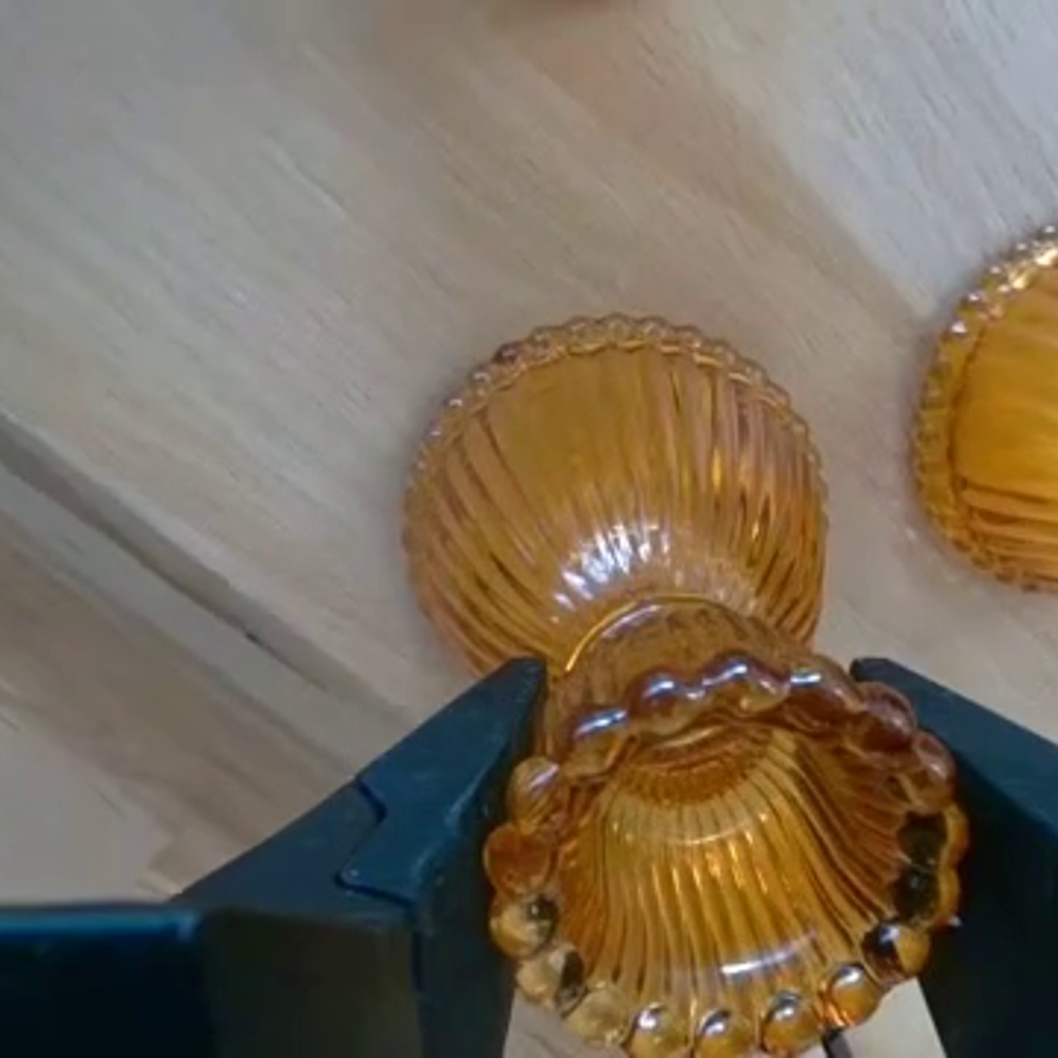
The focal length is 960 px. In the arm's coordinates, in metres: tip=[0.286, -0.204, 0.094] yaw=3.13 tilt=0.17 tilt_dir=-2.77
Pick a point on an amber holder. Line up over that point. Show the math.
Amber holder: pixel (636, 559)
Spot straight below the gripper: (712, 694)
Offset right in the image ≈ -0.006 m
Offset up in the image ≈ 0.012 m
Image right, in the arm's axes = (cos(yaw), sin(yaw)) = (cos(3.13), sin(3.13)) = (-1.000, 0.012)
Image up, in the arm's axes = (-sin(yaw), cos(yaw)) = (-0.012, -1.000)
Move = offset right × image right + offset up × image up = -0.006 × (-1.000, 0.012) + 0.012 × (-0.012, -1.000) = (0.006, -0.012) m
Goal = tip + move = (0.286, -0.204) + (0.006, -0.012) = (0.292, -0.216) m
Length of the move = √(0.006² + (-0.012)²) = 0.013 m
Lined up to begin with (within 0.02 m)? 0.013 < 0.02, so yes
